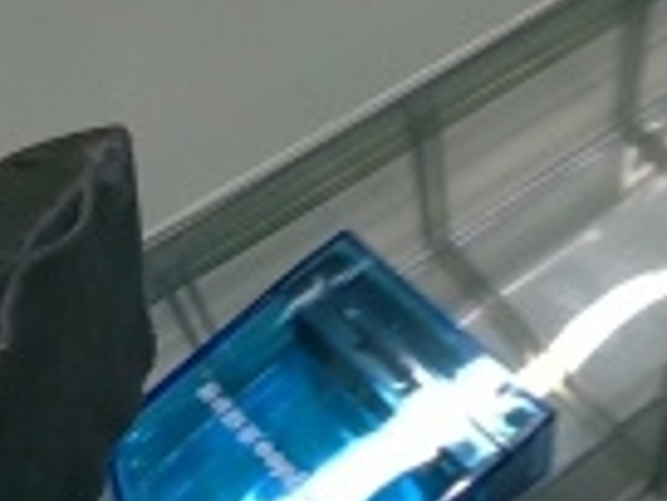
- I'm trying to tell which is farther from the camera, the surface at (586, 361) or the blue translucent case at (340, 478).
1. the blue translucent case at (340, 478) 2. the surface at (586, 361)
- 2. the surface at (586, 361)
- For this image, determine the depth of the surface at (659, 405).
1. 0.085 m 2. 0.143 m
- 2. 0.143 m
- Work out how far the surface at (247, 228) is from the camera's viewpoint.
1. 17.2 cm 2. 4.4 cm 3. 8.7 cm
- 1. 17.2 cm
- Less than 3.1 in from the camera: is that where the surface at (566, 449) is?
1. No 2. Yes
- 1. No
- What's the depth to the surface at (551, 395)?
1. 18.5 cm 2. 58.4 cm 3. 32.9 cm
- 1. 18.5 cm
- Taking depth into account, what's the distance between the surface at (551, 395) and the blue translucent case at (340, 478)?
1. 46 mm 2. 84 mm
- 1. 46 mm
